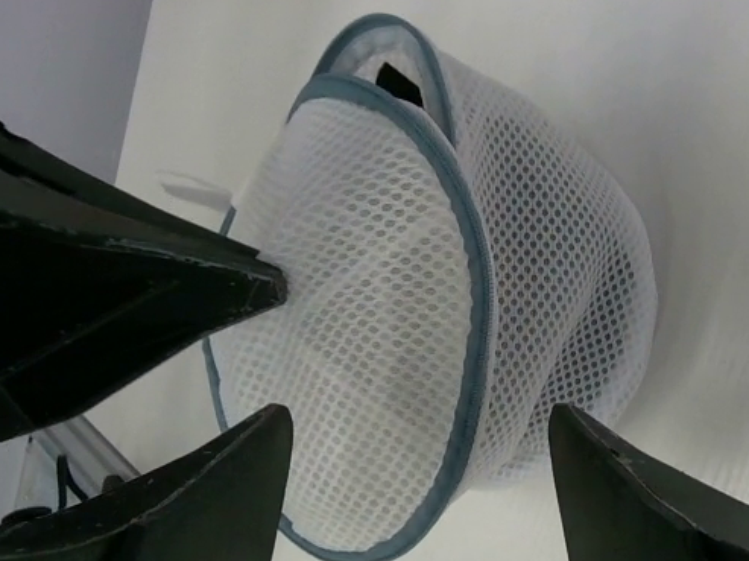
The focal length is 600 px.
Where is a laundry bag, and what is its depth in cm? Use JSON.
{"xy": [462, 257], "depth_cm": 16.4}
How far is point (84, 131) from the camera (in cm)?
63.6
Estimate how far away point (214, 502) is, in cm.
9.4
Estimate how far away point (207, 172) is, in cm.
49.7
